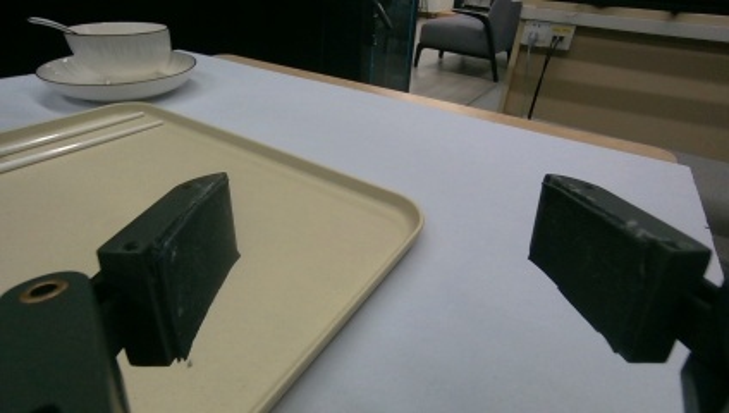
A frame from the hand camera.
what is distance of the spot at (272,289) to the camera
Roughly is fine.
Close to 21 cm.
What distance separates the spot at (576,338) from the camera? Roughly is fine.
That's 19 cm.
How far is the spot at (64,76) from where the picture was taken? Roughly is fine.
It's about 47 cm away.
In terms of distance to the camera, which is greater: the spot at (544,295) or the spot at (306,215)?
Farther: the spot at (306,215)
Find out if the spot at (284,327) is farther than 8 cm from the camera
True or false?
True
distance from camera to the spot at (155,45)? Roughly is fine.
About 46 cm from the camera.
